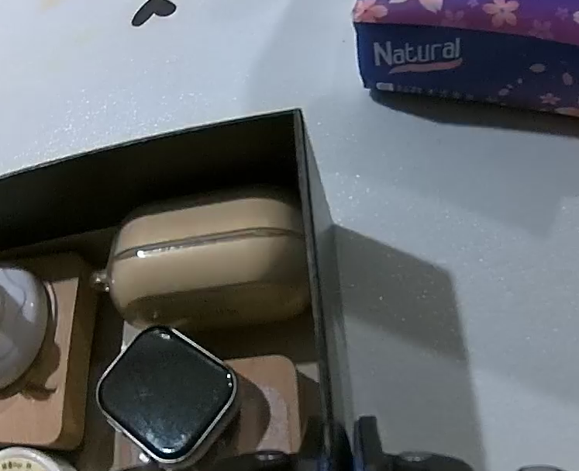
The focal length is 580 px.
The spot at pixel x=407, y=245 lies at roughly 20.6 centimeters from the camera.
The spot at pixel x=178, y=351 is at a depth of 17.4 centimeters.
The depth of the spot at pixel x=86, y=60 is 29.5 centimeters.
